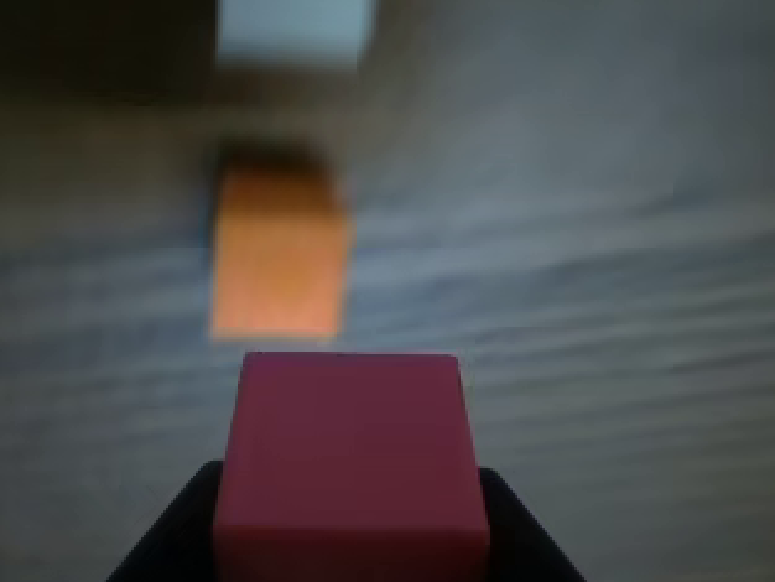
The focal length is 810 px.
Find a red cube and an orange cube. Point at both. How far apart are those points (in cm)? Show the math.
Red cube: at (347, 518), depth ~ 7.8 cm
Orange cube: at (283, 229), depth ~ 16.1 cm
Difference across the image ~ 3.0 cm
Depth difference = 16.1 - 7.8 = 8.3 cm
Distance = sqrt(difference across the image**2 + depth difference**2) = sqrt(3.0**2 + 8.3**2) = 8.8 cm
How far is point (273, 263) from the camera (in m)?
0.16
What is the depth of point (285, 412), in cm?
8.9
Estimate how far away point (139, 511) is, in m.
0.20
